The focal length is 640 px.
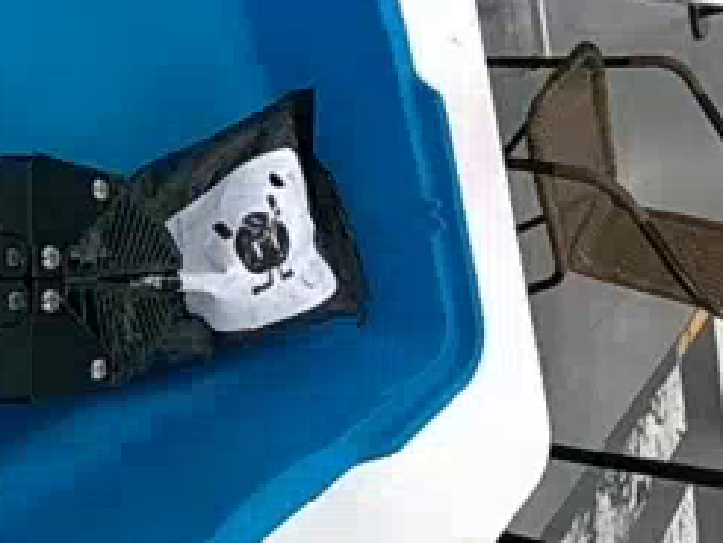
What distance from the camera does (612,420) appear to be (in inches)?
102.32

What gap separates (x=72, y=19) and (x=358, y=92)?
0.343 feet

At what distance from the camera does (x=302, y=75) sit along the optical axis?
26.6 centimetres

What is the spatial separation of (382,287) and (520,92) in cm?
198.2

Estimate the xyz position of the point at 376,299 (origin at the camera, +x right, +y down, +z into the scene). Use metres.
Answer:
(0.007, 0.012, 0.282)

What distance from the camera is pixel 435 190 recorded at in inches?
10.09

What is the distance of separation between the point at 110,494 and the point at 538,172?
1.08 metres

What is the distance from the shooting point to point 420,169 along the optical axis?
25.2 centimetres

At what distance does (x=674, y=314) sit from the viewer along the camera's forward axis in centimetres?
327.8

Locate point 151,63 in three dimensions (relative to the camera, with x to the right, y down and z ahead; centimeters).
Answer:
(-7.8, -7.8, 24.1)

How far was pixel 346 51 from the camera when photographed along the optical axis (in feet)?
0.83

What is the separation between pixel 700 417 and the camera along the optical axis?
361.9 centimetres

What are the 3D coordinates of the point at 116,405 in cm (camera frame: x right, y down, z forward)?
(-8.4, 4.6, 22.2)

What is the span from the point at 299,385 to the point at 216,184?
98mm

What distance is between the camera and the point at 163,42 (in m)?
0.24

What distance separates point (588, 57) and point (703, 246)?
497 mm

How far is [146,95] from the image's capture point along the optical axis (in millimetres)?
238

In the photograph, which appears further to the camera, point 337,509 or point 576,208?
point 576,208

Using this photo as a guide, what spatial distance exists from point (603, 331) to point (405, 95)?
2.52m

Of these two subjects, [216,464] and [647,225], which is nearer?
[216,464]

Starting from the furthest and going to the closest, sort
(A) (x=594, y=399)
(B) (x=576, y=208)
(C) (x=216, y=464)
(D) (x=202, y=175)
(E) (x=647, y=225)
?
(A) (x=594, y=399)
(B) (x=576, y=208)
(E) (x=647, y=225)
(C) (x=216, y=464)
(D) (x=202, y=175)

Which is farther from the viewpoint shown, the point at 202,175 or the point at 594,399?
the point at 594,399

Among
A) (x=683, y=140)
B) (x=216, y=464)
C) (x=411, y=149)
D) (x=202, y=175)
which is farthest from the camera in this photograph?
(x=683, y=140)
